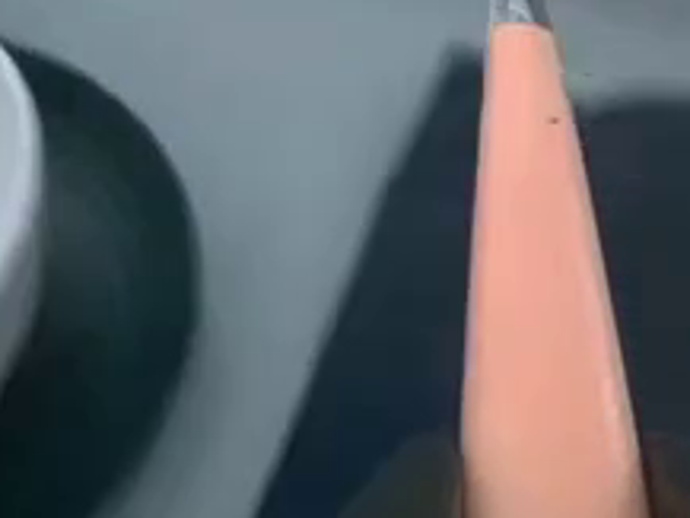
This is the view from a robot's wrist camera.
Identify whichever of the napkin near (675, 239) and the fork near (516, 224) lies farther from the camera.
the napkin
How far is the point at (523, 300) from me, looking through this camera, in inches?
about 4.3 inches
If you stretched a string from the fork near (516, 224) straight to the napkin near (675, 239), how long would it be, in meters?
about 0.195 meters
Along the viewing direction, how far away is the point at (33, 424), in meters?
about 0.269 meters
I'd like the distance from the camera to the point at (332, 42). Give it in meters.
about 0.361 meters
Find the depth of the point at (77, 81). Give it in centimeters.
about 30.8 centimeters
